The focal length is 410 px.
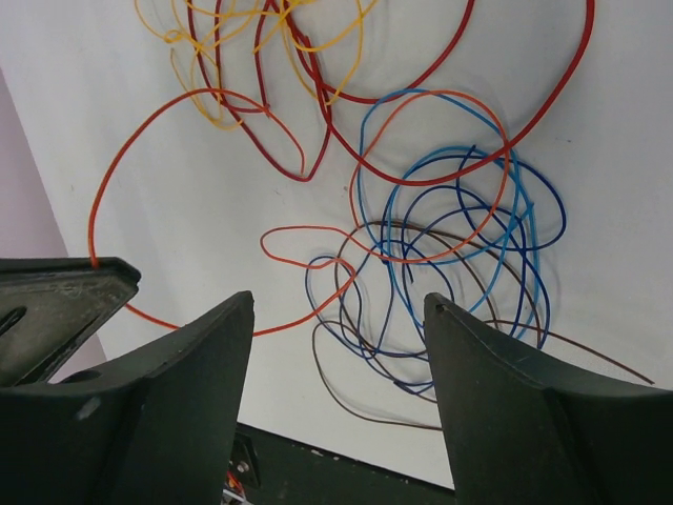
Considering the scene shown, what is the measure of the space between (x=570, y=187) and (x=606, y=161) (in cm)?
2.0

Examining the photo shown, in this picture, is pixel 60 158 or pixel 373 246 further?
pixel 60 158

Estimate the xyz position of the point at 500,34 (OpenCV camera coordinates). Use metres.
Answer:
(0.083, -0.115, 0.212)

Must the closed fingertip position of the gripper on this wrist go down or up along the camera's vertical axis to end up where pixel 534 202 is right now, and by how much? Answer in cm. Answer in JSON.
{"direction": "up", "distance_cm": 4.6}

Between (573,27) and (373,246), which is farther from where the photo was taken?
(373,246)

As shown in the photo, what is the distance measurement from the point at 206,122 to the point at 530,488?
37.1 cm

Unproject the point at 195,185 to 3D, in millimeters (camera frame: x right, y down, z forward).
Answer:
(-144, -69, 405)

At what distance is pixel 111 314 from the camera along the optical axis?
0.158m

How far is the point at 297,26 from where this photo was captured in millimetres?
284

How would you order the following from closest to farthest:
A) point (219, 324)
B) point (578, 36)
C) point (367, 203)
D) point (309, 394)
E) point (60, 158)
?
point (219, 324) < point (578, 36) < point (367, 203) < point (309, 394) < point (60, 158)

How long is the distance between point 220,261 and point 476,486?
36.5 centimetres

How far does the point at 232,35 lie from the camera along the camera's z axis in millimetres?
320

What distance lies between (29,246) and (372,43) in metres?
0.661

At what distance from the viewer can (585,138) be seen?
0.203m

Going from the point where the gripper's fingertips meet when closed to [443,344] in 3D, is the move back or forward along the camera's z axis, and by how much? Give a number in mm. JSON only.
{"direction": "back", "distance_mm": 29}

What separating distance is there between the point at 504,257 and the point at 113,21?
43.5cm

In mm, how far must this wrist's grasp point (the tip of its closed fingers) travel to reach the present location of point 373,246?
152

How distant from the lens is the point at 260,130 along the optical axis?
33.3 cm

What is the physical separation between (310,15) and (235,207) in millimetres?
176

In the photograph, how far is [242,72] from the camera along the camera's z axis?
0.325 meters

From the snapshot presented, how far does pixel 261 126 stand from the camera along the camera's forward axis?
33.1 centimetres

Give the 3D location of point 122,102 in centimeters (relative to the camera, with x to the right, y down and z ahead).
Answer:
(-23.6, -16.5, 44.0)

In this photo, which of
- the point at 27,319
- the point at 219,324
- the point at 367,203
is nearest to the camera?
the point at 219,324

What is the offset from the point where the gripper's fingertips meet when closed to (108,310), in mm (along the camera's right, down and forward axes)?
(-88, 5, 7)

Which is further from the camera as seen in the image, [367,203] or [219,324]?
[367,203]

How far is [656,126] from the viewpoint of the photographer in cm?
18.6

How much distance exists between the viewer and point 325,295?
343 millimetres
